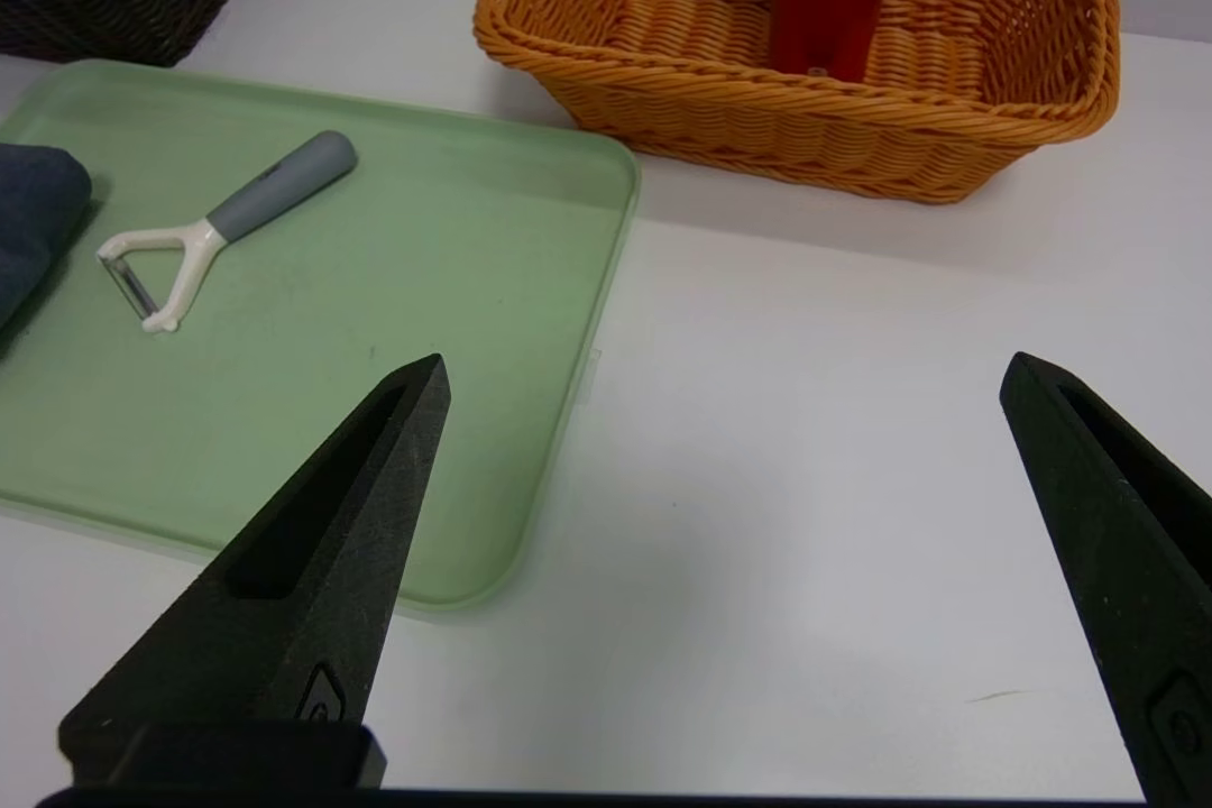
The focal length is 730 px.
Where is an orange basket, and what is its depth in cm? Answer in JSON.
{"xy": [834, 125], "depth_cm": 33.8}
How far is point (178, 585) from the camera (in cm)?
31.4
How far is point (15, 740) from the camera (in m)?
0.287
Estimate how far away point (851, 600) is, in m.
0.303
